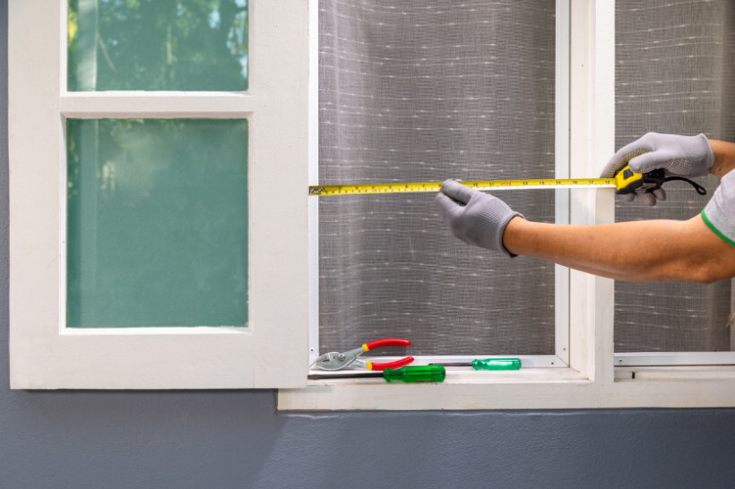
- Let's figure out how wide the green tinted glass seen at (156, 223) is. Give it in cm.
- 28 cm
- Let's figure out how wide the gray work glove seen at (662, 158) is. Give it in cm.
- 10 cm
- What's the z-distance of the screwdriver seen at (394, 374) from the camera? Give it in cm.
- 113 cm
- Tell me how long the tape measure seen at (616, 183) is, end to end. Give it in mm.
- 595 mm
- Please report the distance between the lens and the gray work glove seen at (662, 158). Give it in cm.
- 106 cm
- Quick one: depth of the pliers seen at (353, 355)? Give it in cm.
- 118 cm
